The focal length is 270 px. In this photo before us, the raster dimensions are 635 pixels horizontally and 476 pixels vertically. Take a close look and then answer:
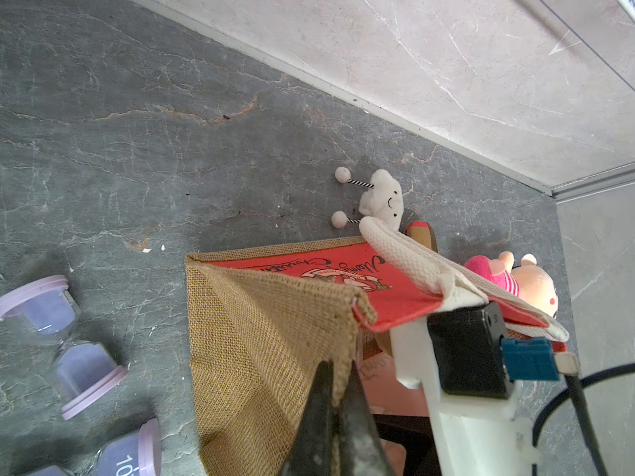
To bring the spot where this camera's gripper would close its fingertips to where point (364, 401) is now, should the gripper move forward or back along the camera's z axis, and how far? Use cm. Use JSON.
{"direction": "back", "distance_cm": 2.0}

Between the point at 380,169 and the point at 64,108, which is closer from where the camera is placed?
the point at 64,108

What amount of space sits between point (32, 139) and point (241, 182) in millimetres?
188

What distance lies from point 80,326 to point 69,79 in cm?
23.2

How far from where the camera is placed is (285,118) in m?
0.375

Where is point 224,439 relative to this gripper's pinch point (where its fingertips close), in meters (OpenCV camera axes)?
(-0.087, 0.118, 0.150)

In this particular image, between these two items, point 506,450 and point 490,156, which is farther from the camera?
point 490,156

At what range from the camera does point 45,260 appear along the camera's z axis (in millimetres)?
258

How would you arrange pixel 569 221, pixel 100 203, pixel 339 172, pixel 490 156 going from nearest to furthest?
pixel 100 203
pixel 339 172
pixel 490 156
pixel 569 221

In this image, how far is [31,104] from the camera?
273mm

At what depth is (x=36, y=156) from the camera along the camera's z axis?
267mm

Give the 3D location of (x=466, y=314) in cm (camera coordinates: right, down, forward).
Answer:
(6.0, 2.9, 10.4)

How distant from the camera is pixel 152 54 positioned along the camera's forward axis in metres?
0.322

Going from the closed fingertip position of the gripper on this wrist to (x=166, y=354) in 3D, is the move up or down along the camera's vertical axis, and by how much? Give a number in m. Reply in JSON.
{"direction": "down", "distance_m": 0.060}

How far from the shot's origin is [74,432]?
0.809ft

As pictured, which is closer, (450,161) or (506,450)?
(506,450)

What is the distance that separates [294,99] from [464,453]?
0.400 m

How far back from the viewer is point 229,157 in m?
0.336

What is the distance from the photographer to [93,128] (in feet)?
0.944

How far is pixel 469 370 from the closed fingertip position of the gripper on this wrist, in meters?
0.053

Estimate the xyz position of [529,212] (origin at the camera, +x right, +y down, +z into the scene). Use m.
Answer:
(0.491, -0.056, 0.578)

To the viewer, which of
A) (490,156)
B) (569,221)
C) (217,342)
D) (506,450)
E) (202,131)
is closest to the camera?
(506,450)

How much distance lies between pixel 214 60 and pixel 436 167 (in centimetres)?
39.0

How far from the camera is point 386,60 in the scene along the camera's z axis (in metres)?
0.375

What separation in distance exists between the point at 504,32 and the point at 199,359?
1.670 feet

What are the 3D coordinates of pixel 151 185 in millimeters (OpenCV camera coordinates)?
(-177, -53, 298)

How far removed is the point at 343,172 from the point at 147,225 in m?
0.244
